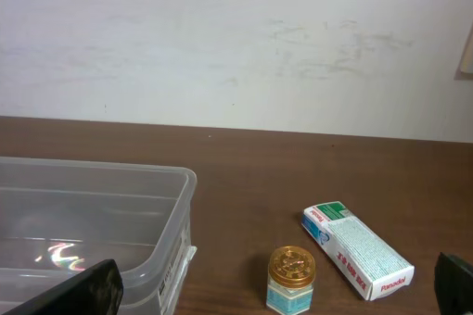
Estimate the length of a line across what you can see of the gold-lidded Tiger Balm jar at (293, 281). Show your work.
Real size ≈ 3.7 cm
Edge pixels: (268, 280), (313, 282)
Apparent size = √((313 − 268)² + (282 − 280)²) = 45 px
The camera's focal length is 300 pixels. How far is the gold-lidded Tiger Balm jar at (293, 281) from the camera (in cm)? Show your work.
Depth = focal length × real size ÷ apparent size = 300 × 3.7 ÷ 45 = 24.7 cm
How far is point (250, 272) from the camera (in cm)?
30.7
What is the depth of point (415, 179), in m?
0.485
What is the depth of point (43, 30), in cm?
54.5
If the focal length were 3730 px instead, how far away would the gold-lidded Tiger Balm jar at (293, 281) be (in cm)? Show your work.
Depth = focal length × real size ÷ apparent size = 3730 × 3.7 ÷ 45 = 306.7 cm
